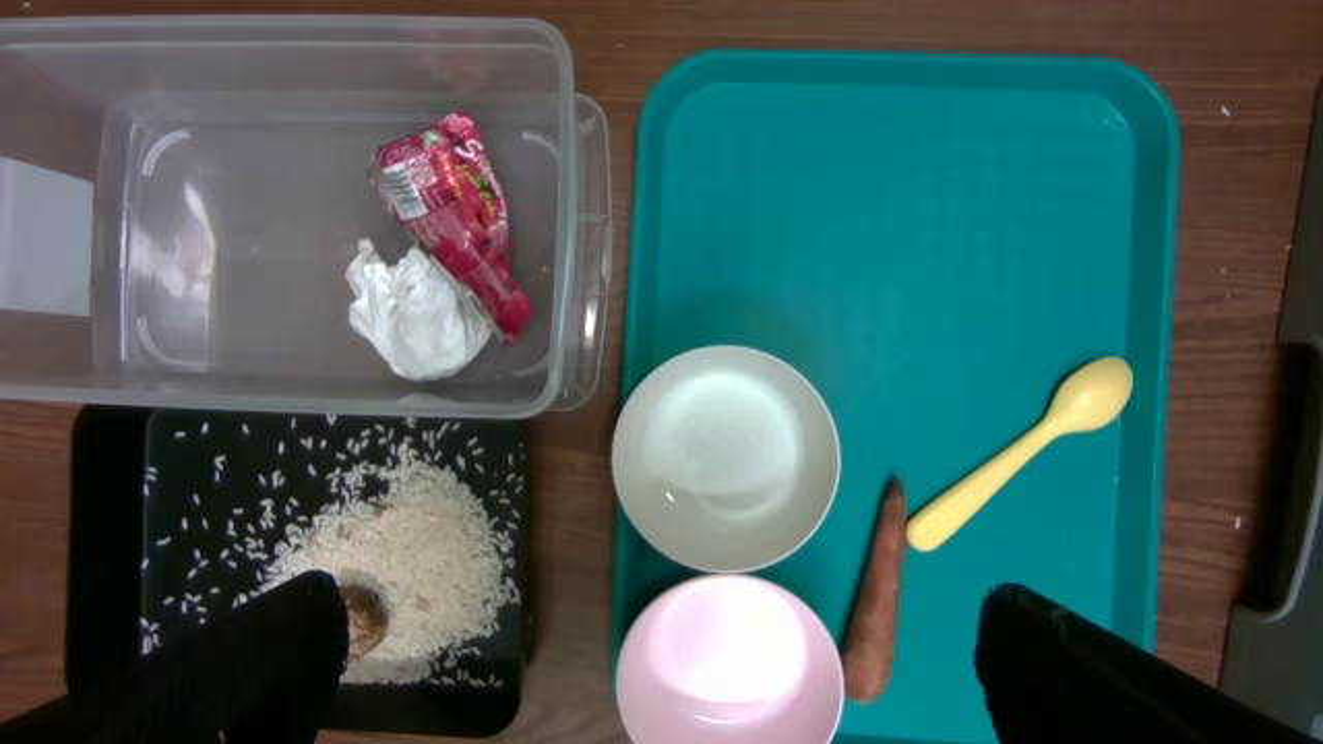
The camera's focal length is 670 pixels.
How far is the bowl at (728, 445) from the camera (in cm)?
37.0
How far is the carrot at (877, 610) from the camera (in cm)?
37.6
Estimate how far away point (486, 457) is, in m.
0.412
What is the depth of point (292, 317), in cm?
41.6
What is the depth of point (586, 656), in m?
0.410
